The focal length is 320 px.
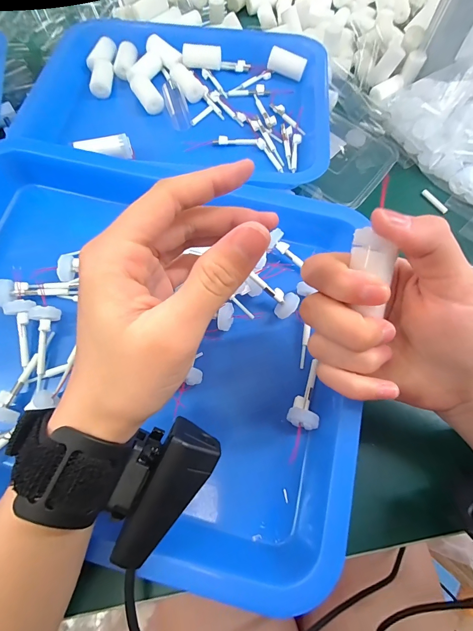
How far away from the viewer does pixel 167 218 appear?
138mm

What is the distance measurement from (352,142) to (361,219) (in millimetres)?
154

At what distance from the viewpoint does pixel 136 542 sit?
15.8cm

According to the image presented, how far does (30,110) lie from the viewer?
306 millimetres

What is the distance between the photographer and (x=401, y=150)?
1.113ft

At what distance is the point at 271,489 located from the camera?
214 millimetres

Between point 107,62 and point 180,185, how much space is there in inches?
12.60

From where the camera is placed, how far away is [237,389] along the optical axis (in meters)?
0.238

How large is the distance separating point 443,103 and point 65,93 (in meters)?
0.387

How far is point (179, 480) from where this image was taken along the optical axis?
0.165 m

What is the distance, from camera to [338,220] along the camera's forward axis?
0.250 metres

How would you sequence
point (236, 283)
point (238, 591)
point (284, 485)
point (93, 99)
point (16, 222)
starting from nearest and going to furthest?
point (236, 283)
point (238, 591)
point (284, 485)
point (16, 222)
point (93, 99)

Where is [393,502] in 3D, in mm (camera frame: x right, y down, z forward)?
(105, 125, 216)

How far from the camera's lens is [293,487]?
21.2 centimetres

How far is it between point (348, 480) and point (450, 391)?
7.7 cm

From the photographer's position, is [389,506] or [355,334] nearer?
[355,334]

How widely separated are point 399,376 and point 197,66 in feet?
1.245

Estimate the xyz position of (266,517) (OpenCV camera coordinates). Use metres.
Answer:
(0.020, 0.130, 0.208)

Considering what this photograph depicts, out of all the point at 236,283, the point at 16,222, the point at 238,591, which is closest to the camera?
the point at 236,283

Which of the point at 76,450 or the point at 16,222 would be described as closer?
the point at 76,450

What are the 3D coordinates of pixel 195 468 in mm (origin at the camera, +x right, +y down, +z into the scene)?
(-21, 79, 166)

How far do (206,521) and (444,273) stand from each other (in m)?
0.194
